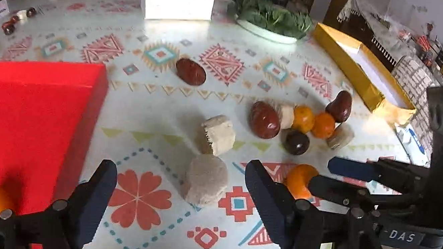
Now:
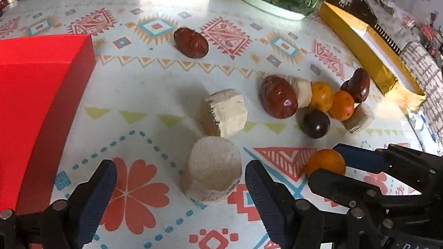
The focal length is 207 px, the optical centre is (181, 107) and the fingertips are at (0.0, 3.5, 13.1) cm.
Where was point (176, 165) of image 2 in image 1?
[177, 176]
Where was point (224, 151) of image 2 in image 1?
[215, 166]
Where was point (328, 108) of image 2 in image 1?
[310, 129]
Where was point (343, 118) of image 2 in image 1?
[323, 137]
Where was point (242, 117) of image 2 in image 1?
[231, 139]
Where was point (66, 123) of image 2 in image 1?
[86, 141]
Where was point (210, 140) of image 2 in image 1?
[204, 157]
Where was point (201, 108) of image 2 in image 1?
[198, 130]
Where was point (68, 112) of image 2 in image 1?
[87, 131]
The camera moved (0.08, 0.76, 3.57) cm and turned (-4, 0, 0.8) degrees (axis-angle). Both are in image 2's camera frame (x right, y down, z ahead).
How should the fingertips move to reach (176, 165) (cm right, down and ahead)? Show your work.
Match in image 1: (177, 176)
Lens distortion: small
Corrected for the turn = (177, 176) rotated by (4, 0, -0.8) degrees = (178, 160)
Parallax in y = 160 - 165 = -5 px, too small to triangulate
Estimated depth ≈ 13.7 cm
Right of the camera = (x - centre x) · depth / focal length = (176 - 181) · 13.7 / 207 = -0.3 cm
Down from the camera = (y - centre y) · depth / focal length = (165 - 107) · 13.7 / 207 = 3.8 cm
Offset = (right, down, depth) - fingertips = (-0.3, 3.8, 13.7) - (0.0, 3.5, 13.1) = (-0.3, 0.3, 0.6) cm
Between the fingers? maybe
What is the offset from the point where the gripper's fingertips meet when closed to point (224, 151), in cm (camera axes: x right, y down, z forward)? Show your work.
Match in image 1: (215, 166)
Lens distortion: too large to triangulate
Estimated depth ≈ 11.2 cm
Right of the camera = (x - centre x) · depth / focal length = (224 - 181) · 11.2 / 207 = 2.3 cm
Down from the camera = (y - centre y) · depth / focal length = (151 - 107) · 11.2 / 207 = 2.4 cm
Offset = (right, down, depth) - fingertips = (2.3, 2.4, 11.2) - (0.0, 3.5, 13.1) = (2.3, -1.1, -1.9) cm
Between the fingers? maybe
